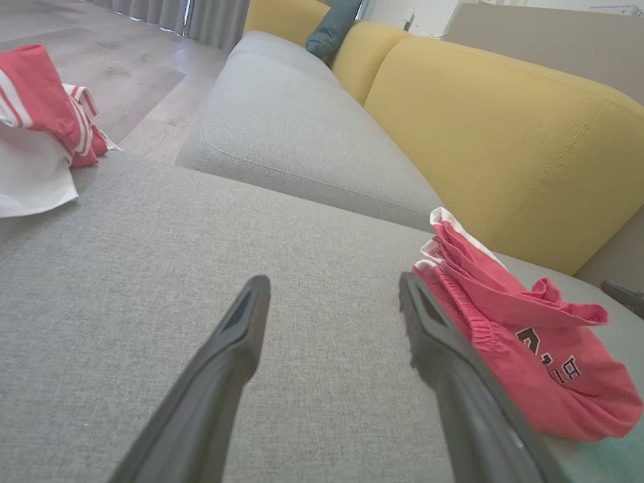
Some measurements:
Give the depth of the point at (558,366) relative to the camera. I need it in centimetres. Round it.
about 22 cm
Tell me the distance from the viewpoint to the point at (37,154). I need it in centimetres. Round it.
about 24 cm
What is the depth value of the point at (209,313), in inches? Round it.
about 8 in
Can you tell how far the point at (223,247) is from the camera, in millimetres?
about 273 mm
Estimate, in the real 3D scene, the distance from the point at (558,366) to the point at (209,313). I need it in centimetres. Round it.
about 24 cm
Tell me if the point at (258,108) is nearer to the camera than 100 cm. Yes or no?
yes
